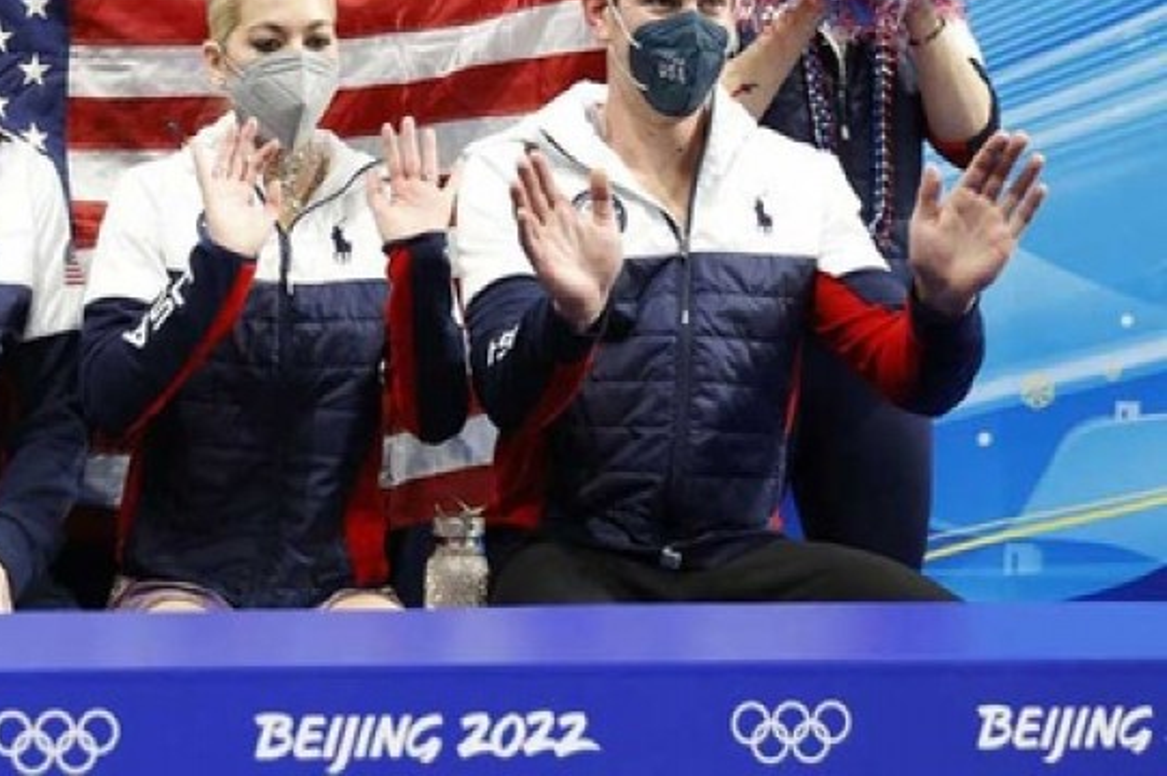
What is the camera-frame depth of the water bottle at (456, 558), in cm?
443.8
